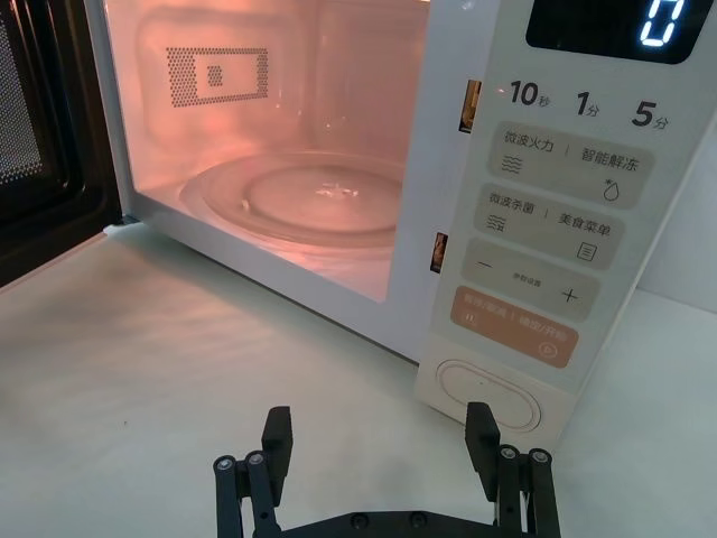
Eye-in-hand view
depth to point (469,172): 18.7 cm
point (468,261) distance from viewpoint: 20.2 cm
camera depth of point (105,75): 32.5 cm
